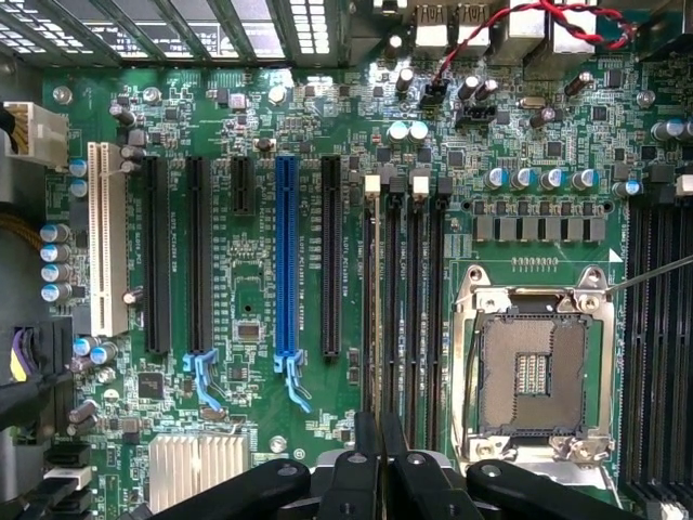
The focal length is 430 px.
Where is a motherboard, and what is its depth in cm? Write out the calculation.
Position in the image: (299, 249)
Edges: (44, 295), (623, 278)
Size in the image = √((623 - 44)² + (295 - 278)²) = 579 px
Real size ≈ 27.2 cm
Distance from the camera = focal length · real size / size in the image = 430 · 27.2 / 579 = 20.2 cm
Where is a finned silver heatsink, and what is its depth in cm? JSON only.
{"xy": [188, 465], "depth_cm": 20.0}
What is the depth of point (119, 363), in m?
0.205
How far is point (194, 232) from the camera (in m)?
0.200
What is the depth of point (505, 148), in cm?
19.9
